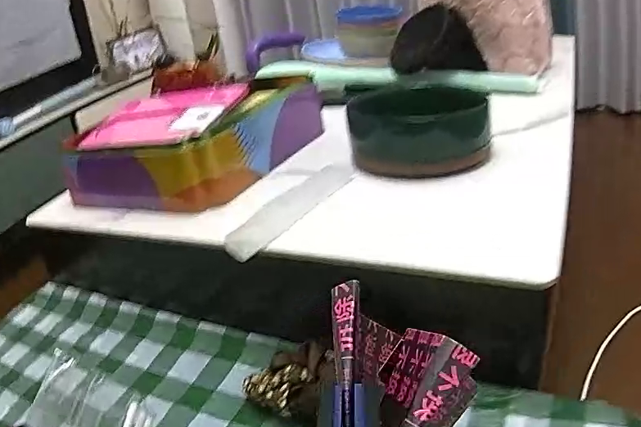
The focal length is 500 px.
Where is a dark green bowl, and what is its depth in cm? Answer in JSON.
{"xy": [408, 132], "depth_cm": 42.8}
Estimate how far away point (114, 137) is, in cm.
50.3
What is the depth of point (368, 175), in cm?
46.6
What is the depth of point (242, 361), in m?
0.427
